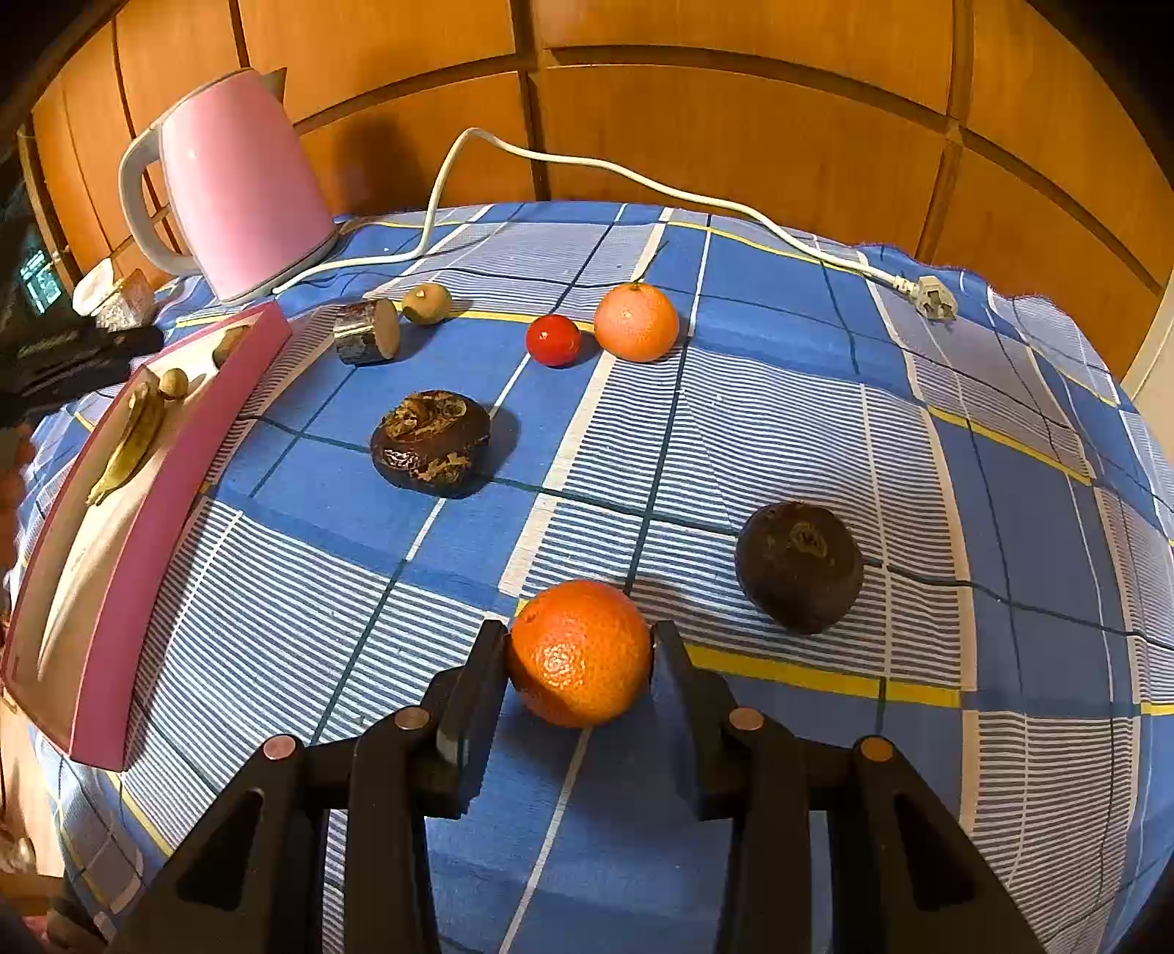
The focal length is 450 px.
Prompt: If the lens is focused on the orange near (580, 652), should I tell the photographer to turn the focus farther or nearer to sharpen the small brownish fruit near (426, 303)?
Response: farther

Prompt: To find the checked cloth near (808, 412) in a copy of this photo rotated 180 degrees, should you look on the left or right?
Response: left

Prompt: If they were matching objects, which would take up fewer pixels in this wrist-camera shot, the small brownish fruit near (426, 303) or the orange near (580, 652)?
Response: the small brownish fruit

